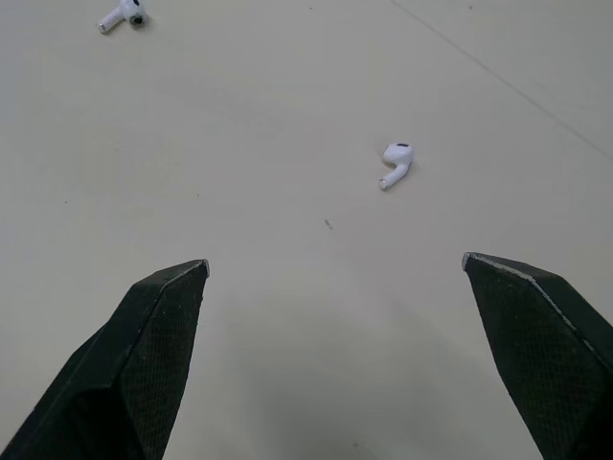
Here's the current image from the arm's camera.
Between the spot at pixel (86, 365) and the spot at pixel (167, 374), how far is it (mm)? Roughly is fine. Just the number. 17
Could you estimate how much farther the spot at pixel (522, 107) is from the camera than the spot at pixel (329, 209) (mm)? Roughly is fine. Just the number. 57
What is the distance between the camera and the spot at pixel (494, 329) (mm)? Roughly is fine. Just the number. 87
From the camera, how far is the spot at pixel (86, 365) (mm)? Roughly is fine. Just the number. 58
Say the depth of the spot at pixel (142, 314). I need it in mm. Roughly is fine. Just the number. 67
